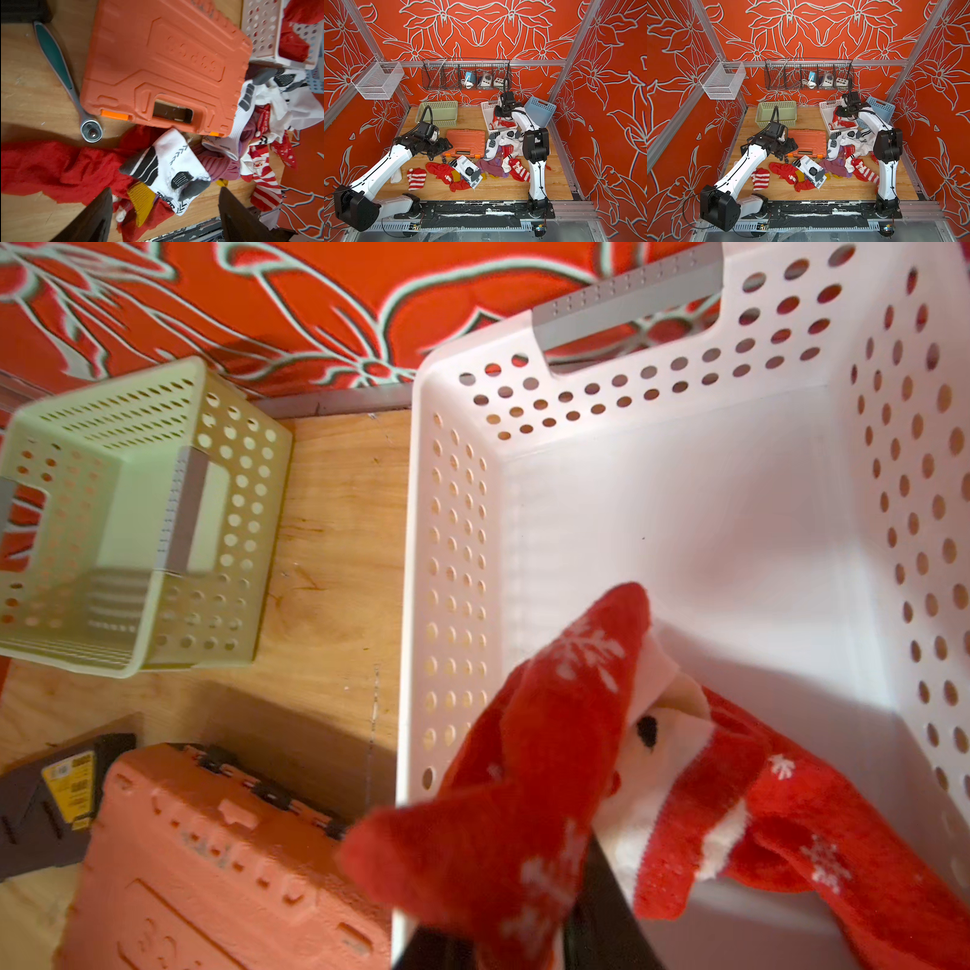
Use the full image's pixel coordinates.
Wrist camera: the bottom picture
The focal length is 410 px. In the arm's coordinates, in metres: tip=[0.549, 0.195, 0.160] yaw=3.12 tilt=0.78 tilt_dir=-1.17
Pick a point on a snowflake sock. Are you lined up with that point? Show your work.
Snowflake sock: at (794, 810)
Where the gripper would land if lowered straight down: (529, 829)
Offset right in the image ≈ 0.069 m
Offset up in the image ≈ -0.008 m (measured in the arm's xy plane; from this camera angle, the point appears above the landing spot)
Image right, in the arm's axes = (cos(yaw), sin(yaw)) = (cos(3.12), sin(3.12)) = (-1.000, 0.022)
Image up, in the arm's axes = (-sin(yaw), cos(yaw)) = (-0.022, -1.000)
Move = offset right * image right + offset up * image up = 0.069 * (-1.000, 0.022) + (-0.008) * (-0.022, -1.000) = (-0.069, 0.010) m
Goal = tip + move = (0.549, 0.195) + (-0.069, 0.010) = (0.480, 0.205) m
Length of the move = sqrt((-0.069)^2 + 0.010^2) = 0.070 m
Lined up (within 0.02 m)? 0.070 >= 0.02, so no
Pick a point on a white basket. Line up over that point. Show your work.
White basket: at (455, 558)
Where the gripper would land if lowered straight down: (529, 829)
Offset right in the image ≈ -0.074 m
Offset up in the image ≈ 0.096 m
Image right, in the arm's axes = (cos(yaw), sin(yaw)) = (cos(3.12), sin(3.12)) = (-1.000, 0.022)
Image up, in the arm's axes = (-sin(yaw), cos(yaw)) = (-0.022, -1.000)
Move = offset right * image right + offset up * image up = -0.074 * (-1.000, 0.022) + 0.096 * (-0.022, -1.000) = (0.072, -0.098) m
Goal = tip + move = (0.549, 0.195) + (0.072, -0.098) = (0.621, 0.097) m
Length of the move = sqrt(0.072^2 + (-0.098)^2) = 0.122 m
Lined up to begin with (within 0.02 m)? 0.122 >= 0.02, so no
